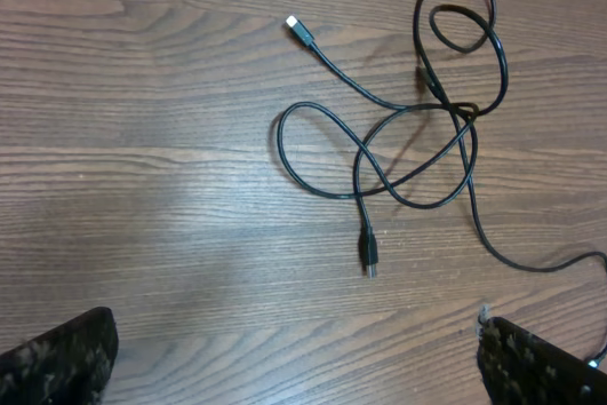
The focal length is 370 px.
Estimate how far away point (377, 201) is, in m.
0.369
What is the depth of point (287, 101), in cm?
34.5
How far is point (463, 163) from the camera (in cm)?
39.6
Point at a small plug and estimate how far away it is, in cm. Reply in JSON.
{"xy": [366, 244], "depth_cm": 36.0}
